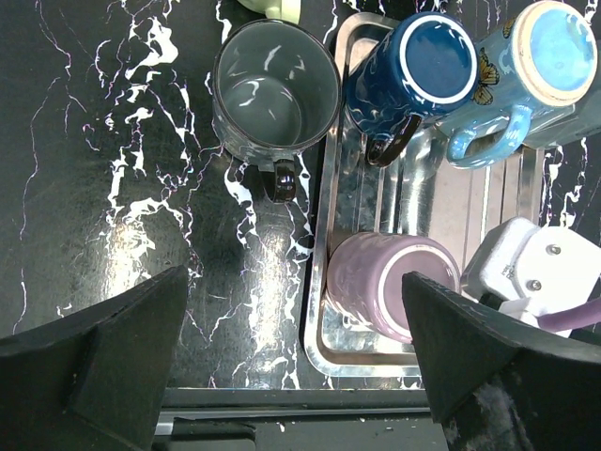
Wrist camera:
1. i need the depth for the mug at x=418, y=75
28.1 cm
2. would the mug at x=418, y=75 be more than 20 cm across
no
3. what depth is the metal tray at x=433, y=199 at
38.0 cm
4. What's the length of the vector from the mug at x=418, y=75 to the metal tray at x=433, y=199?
14.1 cm
